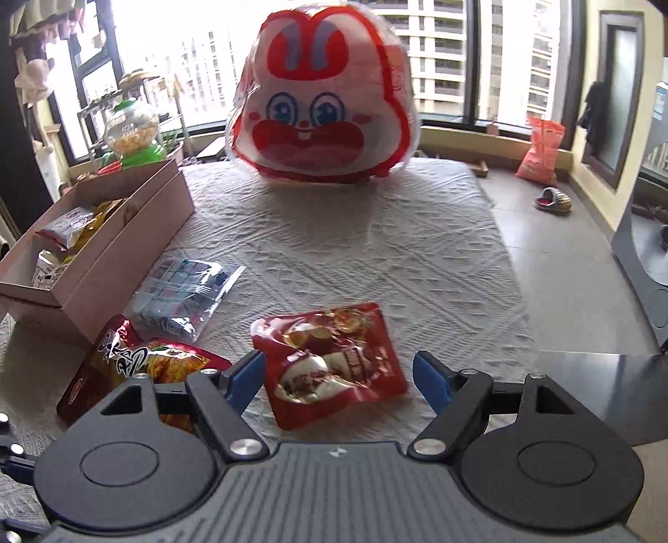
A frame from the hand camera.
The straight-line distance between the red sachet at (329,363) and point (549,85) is two thousand two hundred ten millimetres.
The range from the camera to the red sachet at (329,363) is one hundred sixty-one millimetres.
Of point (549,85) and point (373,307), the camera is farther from point (549,85).
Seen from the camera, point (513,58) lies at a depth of one thousand two hundred eighty-three millimetres.
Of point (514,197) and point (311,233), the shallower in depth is point (311,233).
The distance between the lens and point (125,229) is two hundred seventeen millimetres.
